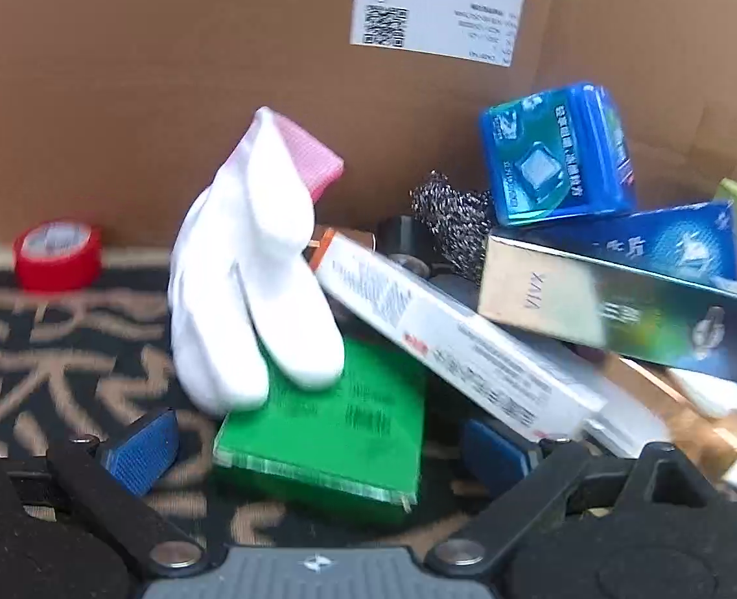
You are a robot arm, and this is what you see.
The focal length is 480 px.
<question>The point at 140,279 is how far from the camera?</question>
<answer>20.9 centimeters</answer>
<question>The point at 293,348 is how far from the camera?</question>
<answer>15.1 centimeters</answer>
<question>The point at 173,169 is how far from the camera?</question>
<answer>21.1 centimeters</answer>
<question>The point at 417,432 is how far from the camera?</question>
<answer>14.9 centimeters</answer>
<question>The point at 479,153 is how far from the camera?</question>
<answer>23.9 centimeters</answer>
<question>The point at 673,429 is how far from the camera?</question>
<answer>17.4 centimeters</answer>
